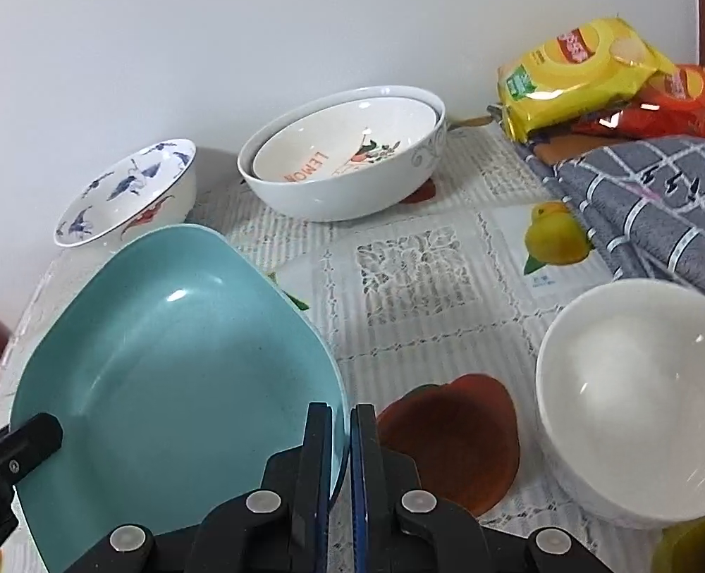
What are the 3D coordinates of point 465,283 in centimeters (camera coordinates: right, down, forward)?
(7.8, -0.2, 29.4)

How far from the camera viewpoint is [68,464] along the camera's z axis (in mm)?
146

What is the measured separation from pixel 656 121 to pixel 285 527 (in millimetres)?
444

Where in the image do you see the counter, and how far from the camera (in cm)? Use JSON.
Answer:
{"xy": [431, 278], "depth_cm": 30.7}

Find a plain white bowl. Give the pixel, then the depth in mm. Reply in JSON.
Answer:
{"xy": [649, 390], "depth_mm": 199}

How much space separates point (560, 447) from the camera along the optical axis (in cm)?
14.2

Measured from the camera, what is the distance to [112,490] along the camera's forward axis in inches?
5.57

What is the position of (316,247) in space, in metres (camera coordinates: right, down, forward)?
(-0.030, -0.032, 0.362)

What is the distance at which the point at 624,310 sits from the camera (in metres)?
0.189

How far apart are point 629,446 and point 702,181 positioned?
8.54 inches

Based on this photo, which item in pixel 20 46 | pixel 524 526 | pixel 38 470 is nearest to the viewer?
pixel 38 470

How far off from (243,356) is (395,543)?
10.4 cm

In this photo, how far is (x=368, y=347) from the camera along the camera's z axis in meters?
0.277

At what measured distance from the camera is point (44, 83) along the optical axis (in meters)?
0.386

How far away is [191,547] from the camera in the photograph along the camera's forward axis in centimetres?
6.0

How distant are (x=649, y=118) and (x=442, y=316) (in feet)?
0.970

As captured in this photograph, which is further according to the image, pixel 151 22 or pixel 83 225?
pixel 83 225

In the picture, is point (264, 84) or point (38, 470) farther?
point (264, 84)

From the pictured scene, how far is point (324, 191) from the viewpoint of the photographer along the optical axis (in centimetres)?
31.8
